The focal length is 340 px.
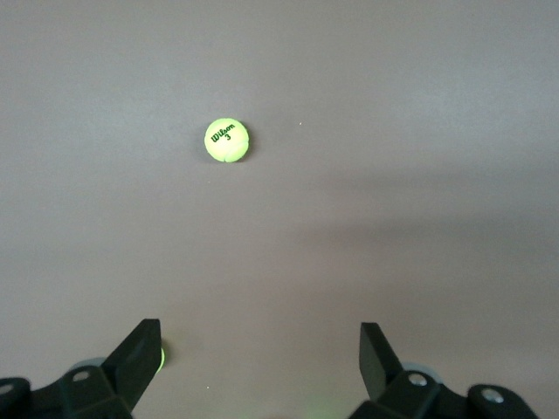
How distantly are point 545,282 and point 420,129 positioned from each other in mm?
381

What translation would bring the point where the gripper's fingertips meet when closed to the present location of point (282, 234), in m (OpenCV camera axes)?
(0.011, -0.025, 0.438)

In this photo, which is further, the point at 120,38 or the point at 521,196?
the point at 521,196

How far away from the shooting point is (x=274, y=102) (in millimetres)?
559

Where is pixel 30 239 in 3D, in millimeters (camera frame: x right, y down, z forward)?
(-447, 47, 595)

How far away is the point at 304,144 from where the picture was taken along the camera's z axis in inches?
22.56

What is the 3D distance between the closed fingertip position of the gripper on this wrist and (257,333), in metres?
0.504

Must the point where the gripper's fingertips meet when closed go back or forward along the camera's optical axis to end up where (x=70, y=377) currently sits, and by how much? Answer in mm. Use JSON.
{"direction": "back", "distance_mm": 62}

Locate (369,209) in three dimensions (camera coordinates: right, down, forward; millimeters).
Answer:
(155, -6, 597)

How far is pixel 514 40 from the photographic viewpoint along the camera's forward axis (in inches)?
21.56

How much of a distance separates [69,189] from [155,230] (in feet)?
0.524

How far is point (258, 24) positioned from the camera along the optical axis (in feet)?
1.755

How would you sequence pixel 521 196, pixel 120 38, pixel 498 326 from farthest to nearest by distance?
1. pixel 498 326
2. pixel 521 196
3. pixel 120 38

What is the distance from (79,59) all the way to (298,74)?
0.352m

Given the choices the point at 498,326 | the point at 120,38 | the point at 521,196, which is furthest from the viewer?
the point at 498,326

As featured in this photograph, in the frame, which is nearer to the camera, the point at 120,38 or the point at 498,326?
the point at 120,38

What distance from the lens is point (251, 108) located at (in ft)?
1.837

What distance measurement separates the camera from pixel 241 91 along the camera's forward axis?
55.4 cm

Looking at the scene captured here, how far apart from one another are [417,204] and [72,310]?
2.162 ft

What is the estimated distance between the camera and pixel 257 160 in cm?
57.6

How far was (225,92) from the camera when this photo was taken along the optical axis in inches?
21.83

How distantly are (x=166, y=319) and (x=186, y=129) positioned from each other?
1.144ft

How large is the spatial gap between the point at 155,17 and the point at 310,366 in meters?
0.671

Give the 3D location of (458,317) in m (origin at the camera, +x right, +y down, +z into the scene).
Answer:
(0.336, 0.199, 0.641)

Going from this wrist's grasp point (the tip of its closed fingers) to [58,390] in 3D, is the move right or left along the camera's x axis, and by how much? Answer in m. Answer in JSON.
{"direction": "left", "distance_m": 0.058}

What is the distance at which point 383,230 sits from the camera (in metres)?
0.605

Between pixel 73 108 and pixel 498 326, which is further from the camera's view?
pixel 498 326
